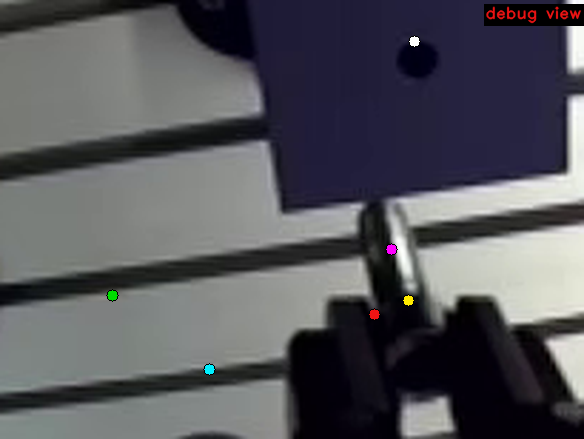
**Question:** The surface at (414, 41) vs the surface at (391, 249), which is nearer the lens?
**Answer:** The surface at (391, 249).

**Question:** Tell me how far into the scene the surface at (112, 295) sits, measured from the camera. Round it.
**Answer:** It's 38 cm away.

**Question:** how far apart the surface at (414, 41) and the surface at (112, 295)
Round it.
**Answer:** Best guess: 17 cm.

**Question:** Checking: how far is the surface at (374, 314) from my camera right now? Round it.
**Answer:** Estimated at 17 cm.

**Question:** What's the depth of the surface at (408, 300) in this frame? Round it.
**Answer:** Close to 18 cm.

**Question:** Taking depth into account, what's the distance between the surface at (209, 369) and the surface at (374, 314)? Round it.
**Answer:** Roughly 24 cm in a straight line.

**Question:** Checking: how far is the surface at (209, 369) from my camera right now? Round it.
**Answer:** 40 cm, roughly.

